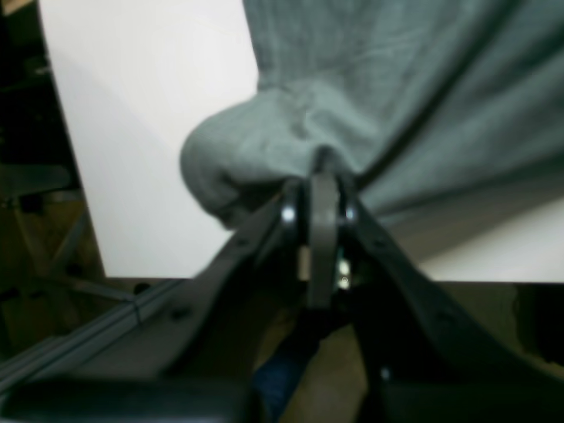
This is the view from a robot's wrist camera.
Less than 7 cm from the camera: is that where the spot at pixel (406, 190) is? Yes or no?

no

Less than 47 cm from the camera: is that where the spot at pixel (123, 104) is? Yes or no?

yes

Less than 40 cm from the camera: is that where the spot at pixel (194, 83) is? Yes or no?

yes

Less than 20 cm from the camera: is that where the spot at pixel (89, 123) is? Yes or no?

no

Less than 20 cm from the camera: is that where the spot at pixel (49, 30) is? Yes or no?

no

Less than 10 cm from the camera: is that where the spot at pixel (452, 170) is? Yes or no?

no

